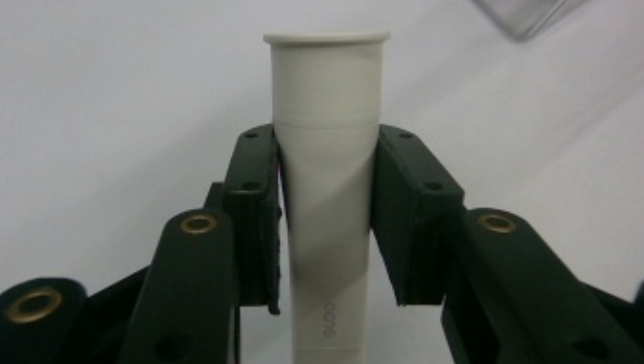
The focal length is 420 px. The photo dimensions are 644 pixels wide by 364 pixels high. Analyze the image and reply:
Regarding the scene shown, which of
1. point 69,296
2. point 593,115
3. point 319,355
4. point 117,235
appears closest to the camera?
point 69,296

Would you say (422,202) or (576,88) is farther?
(576,88)

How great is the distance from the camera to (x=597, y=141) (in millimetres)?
188

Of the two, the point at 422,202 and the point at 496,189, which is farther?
the point at 496,189

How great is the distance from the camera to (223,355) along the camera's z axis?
0.048 m

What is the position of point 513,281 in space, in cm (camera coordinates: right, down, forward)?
(2.8, 1.4, 6.2)

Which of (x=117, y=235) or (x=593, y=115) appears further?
(x=593, y=115)

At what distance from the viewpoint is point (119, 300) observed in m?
0.068

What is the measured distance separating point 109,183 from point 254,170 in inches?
4.73

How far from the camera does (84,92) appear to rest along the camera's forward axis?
0.613ft

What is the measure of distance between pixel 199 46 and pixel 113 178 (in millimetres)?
74

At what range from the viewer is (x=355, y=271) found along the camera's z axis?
0.100 metres

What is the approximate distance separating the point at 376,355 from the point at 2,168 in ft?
0.591

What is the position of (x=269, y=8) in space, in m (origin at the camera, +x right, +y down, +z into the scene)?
(-0.026, -0.085, 0.201)

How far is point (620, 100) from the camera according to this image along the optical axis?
7.62 inches

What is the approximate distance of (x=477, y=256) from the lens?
0.225 ft

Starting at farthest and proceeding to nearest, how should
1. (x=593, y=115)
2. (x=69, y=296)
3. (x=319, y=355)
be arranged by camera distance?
(x=593, y=115), (x=319, y=355), (x=69, y=296)

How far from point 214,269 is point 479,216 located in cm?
4.9

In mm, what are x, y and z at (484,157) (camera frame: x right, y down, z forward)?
(71, -11, 185)

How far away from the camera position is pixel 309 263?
0.103 metres

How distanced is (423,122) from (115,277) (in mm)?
148

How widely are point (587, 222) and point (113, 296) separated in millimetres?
183

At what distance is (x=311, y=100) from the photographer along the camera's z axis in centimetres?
8.2
